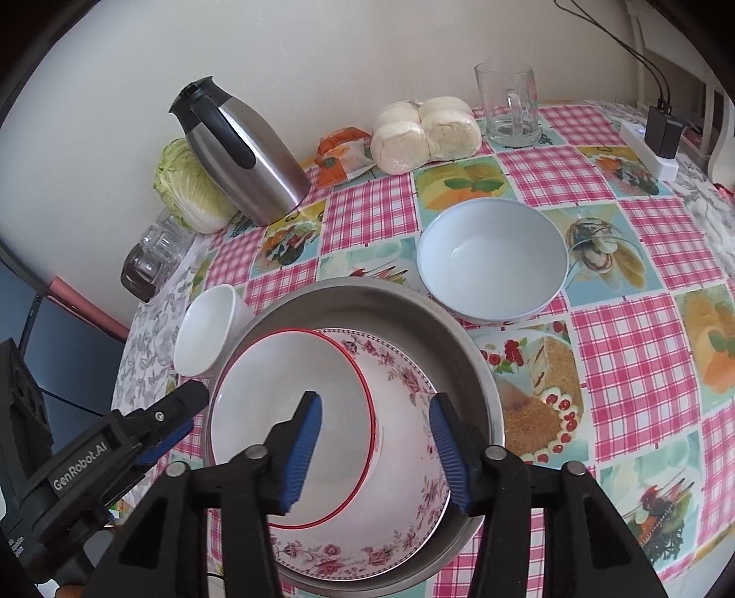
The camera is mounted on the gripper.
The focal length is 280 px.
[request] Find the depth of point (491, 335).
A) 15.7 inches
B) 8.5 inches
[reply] B) 8.5 inches
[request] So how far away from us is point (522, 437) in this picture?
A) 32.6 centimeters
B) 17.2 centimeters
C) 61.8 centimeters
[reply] B) 17.2 centimeters
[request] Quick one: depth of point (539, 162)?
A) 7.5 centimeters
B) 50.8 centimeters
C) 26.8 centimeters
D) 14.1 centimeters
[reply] C) 26.8 centimeters
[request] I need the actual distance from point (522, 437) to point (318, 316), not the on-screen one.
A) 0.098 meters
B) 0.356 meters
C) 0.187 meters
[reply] C) 0.187 meters
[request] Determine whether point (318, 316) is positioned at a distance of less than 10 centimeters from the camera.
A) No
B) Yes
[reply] A) No
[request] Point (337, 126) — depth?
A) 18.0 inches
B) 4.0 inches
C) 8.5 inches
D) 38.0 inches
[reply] A) 18.0 inches
